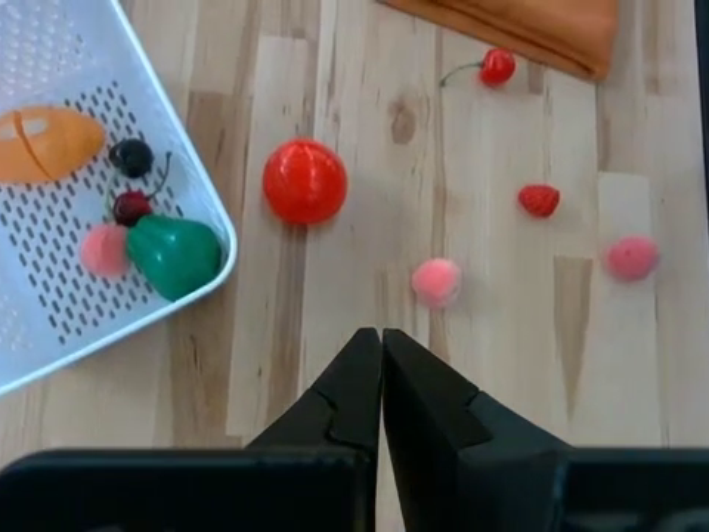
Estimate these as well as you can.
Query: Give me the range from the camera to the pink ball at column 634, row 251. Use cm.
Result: Close to 34.1 centimetres.
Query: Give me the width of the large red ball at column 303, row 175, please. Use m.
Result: Around 0.052 metres, I'd say.
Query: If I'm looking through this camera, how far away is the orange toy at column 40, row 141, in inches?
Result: About 11.1 inches.
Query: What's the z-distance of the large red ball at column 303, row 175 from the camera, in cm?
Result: Roughly 29.5 centimetres.
